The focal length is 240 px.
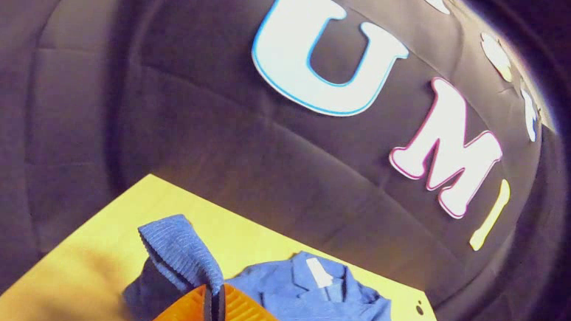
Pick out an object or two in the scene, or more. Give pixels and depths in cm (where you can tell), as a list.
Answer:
- blue sleeve (179, 250)
- yellow table (57, 313): 11.0 cm

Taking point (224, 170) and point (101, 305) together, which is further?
point (224, 170)

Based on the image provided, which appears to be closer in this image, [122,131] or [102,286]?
[102,286]

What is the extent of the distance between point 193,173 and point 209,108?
7.12 inches

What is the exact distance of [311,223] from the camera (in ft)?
1.917

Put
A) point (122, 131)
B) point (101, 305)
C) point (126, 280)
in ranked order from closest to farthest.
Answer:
point (101, 305), point (126, 280), point (122, 131)

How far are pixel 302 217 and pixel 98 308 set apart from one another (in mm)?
492

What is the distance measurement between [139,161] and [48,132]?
0.285 meters

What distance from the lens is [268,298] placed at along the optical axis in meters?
0.322

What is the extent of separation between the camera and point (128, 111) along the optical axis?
1.466 ft

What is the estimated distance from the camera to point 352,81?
0.467m

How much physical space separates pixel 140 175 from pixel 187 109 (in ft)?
0.797

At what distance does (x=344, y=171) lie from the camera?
0.533 meters

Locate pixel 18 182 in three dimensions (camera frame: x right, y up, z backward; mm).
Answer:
(-698, -23, -320)

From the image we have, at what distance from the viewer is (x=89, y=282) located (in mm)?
177

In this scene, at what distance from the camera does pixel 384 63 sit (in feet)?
1.487

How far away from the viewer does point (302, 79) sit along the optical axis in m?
0.456

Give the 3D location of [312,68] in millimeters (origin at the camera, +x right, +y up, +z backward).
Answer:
(67, 211, -452)
